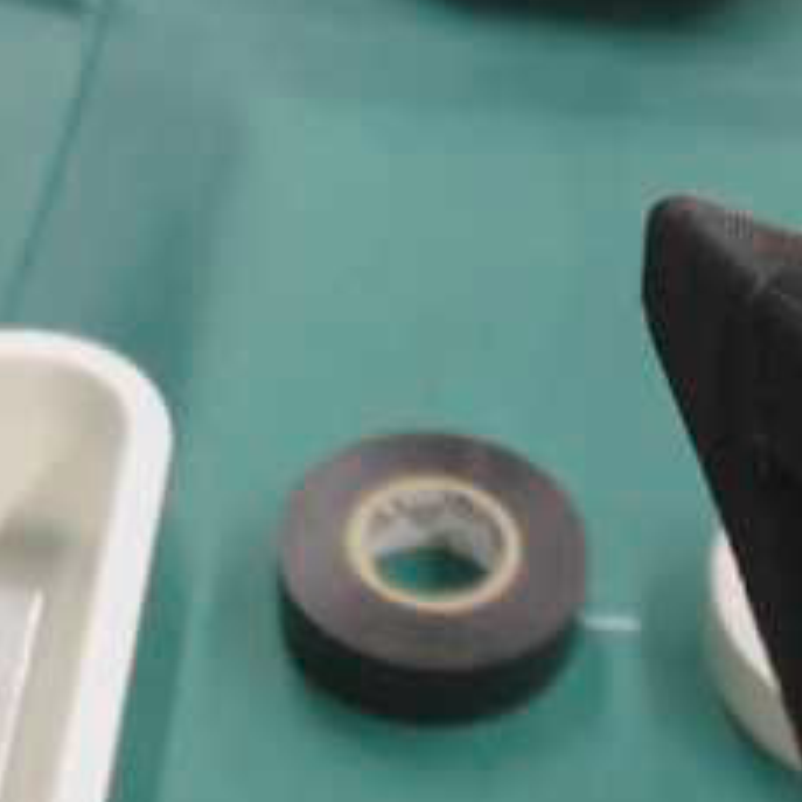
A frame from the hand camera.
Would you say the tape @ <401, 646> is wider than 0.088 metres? No.
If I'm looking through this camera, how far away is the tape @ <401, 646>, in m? 0.457
